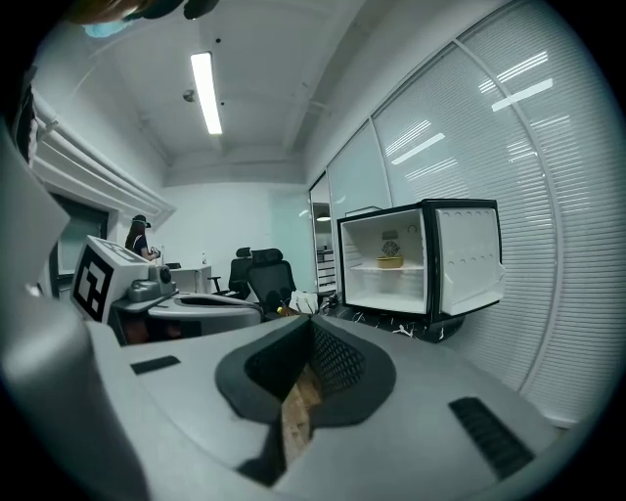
Question: Distance from the surface at (326, 281) to the surface at (233, 124), in feet? Digits only.
Answer: 11.2

Question: How much distance lies between the surface at (251, 176) and the surface at (421, 184), point to point, in feet? Digits only.
Answer: 9.4

Question: Say the depth of the surface at (299, 250). (Unit: feet) Digits only.
Answer: 9.6

Question: Is it more than 5.8 feet from the camera to the surface at (315, 265)? Answer yes or no.
Answer: Yes.

Question: Can you tell how far the surface at (233, 124) is from the camera, in feet? Digits only.
Answer: 6.5

Question: Which lies at the greater depth: the surface at (421, 184) or the surface at (326, 281)?
Answer: surface at (326, 281)

Question: i need the depth for the surface at (251, 176)
(Unit: feet) Digits only.
Answer: 8.8

